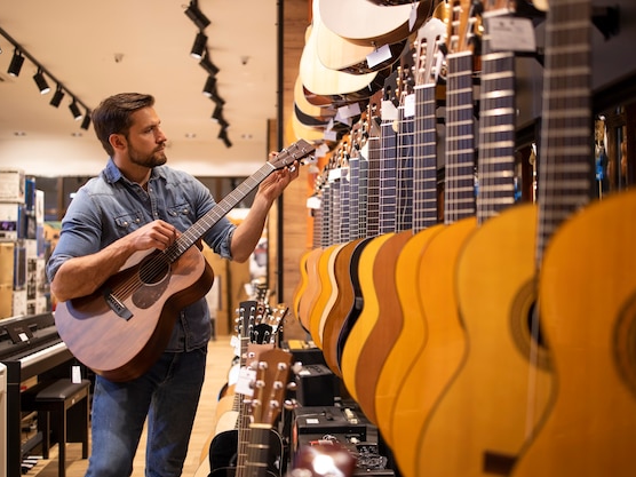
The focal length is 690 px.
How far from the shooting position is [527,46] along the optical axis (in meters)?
1.24

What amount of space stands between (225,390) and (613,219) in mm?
3922

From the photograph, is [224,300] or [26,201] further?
[224,300]

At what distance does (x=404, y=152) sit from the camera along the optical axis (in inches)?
78.8

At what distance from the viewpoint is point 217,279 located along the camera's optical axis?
500 inches

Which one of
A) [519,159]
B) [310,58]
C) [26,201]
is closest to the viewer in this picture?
[519,159]

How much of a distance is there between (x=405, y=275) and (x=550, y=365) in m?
0.48

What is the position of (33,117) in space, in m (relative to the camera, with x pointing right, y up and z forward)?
(-4.87, 2.08, 11.89)

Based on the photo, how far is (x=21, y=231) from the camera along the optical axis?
8.79 m

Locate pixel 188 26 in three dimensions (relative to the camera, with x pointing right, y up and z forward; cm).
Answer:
(-139, 227, 743)

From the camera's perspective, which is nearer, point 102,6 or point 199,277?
point 199,277

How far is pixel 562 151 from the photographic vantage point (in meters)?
1.05

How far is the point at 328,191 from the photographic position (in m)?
3.60

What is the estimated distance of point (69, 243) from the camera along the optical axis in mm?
2391

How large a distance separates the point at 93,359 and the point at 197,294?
0.42 meters

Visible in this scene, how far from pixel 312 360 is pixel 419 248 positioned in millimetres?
2621

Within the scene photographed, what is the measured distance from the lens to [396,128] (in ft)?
6.87

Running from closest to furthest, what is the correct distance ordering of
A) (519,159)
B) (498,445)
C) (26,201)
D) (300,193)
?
(498,445), (519,159), (300,193), (26,201)

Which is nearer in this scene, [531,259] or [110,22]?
[531,259]

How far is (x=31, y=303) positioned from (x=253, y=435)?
810 centimetres

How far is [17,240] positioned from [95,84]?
2.60 m

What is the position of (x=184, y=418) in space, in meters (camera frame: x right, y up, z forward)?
(-0.48, -0.65, 2.51)

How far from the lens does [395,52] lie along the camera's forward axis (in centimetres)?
223
